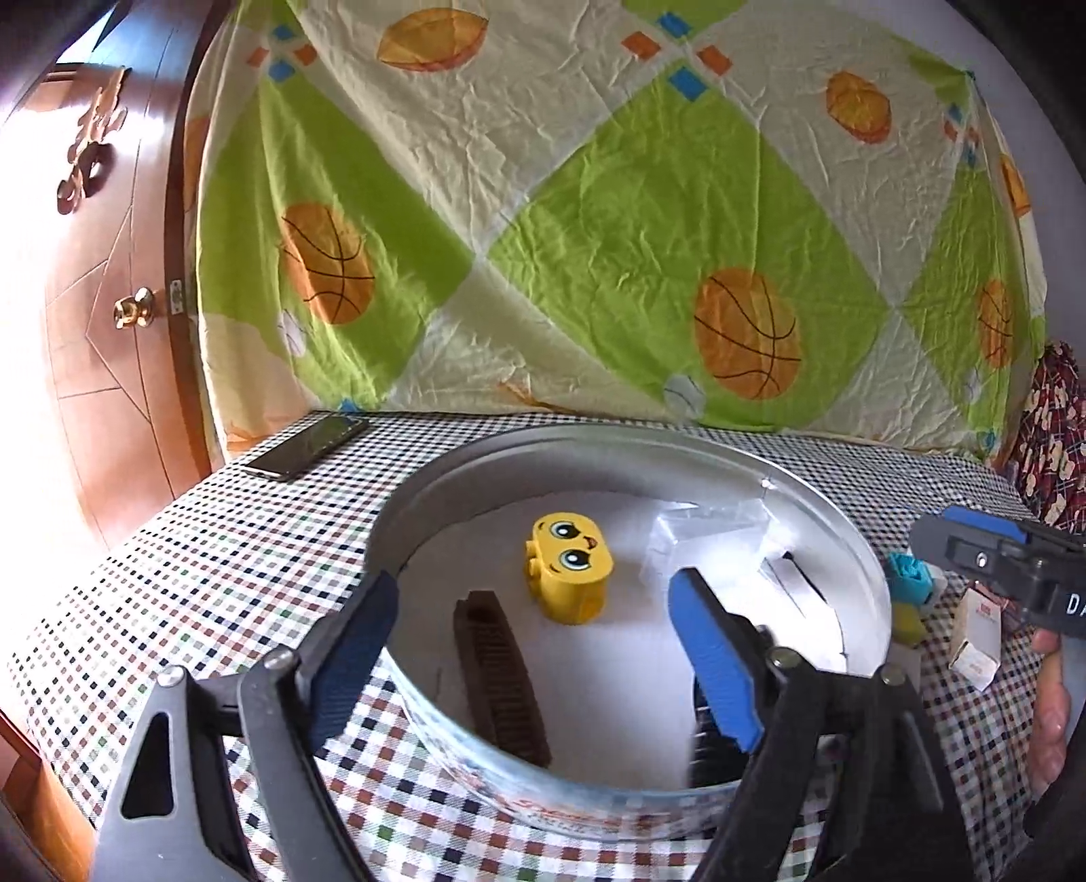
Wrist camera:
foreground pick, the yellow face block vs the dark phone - the yellow face block
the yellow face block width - 5 cm
